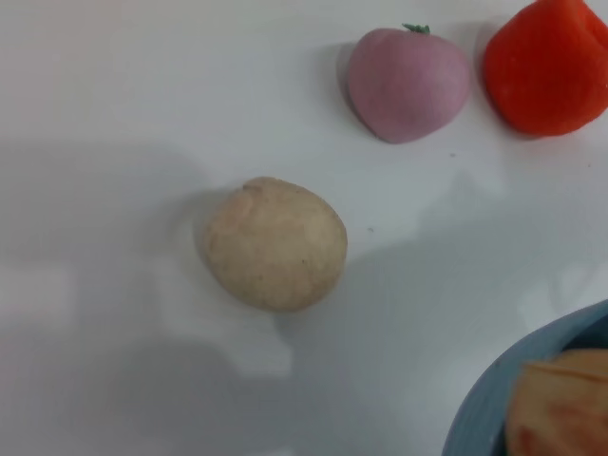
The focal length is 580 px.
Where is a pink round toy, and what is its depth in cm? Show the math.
Location: (408, 76)
Edge pixels: (355, 105), (461, 52)
Span in the image = √((461 - 355)² + (105 - 52)²) = 119 px
Physical span ≈ 6.0 cm
Depth = focal length · physical span / span in the image = 580 · 6.0 / 119 = 29.2 cm
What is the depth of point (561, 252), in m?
0.349
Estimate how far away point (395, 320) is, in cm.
29.1
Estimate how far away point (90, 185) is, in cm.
25.5
